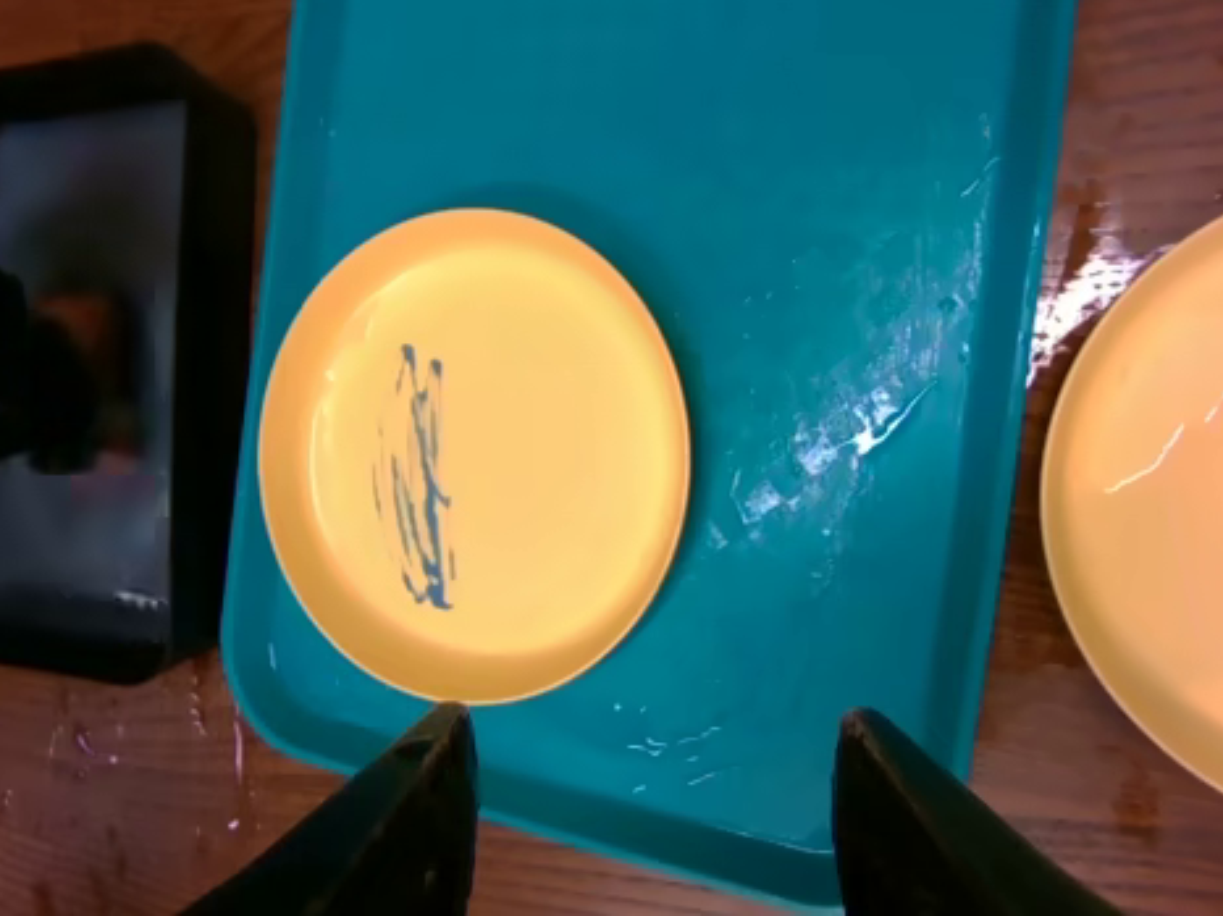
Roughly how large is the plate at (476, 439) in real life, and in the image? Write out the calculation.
Real span ≈ 18.8 cm
Edges: (473, 211), (473, 702)
Apparent span = 702 − 211 = 491 px
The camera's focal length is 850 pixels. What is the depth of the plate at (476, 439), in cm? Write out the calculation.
Depth = focal length × real span / apparent span = 850 × 18.8 / 491 = 32.5 cm
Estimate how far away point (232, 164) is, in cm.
36.6
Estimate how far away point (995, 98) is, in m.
0.280
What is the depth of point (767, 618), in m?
0.300
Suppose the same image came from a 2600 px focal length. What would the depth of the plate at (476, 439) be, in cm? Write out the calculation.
Depth = focal length × real span / apparent span = 2600 × 18.8 / 491 = 99.6 cm
